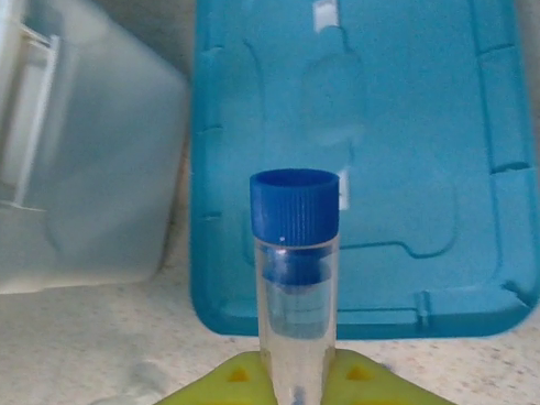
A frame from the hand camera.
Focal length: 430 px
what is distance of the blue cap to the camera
72 millimeters

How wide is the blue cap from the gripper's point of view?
15 millimeters

